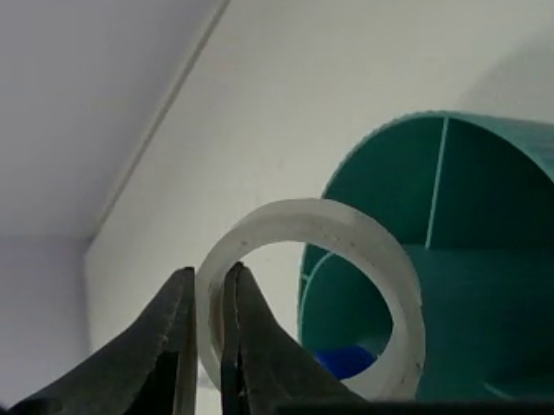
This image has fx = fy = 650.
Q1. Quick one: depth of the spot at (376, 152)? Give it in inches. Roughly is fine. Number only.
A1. 10

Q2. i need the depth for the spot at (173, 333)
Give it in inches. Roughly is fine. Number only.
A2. 4

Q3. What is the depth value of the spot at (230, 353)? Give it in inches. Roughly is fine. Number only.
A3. 4

